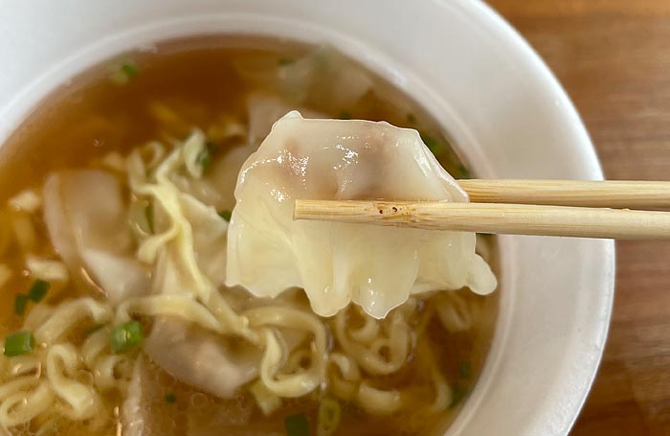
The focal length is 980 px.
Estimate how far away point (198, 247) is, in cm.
27.2
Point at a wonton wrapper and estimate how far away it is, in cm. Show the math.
Position in the image: (345, 245)
Edge pixels: (235, 192), (488, 266)
Apparent size = √((488 − 235)² + (266 − 192)²) = 264 px
Physical size ≈ 6.0 cm
Depth = focal length × physical size ÷ apparent size = 980 × 6.0 ÷ 264 = 22.3 cm
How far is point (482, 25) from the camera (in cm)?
26.3
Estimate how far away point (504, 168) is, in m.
0.269
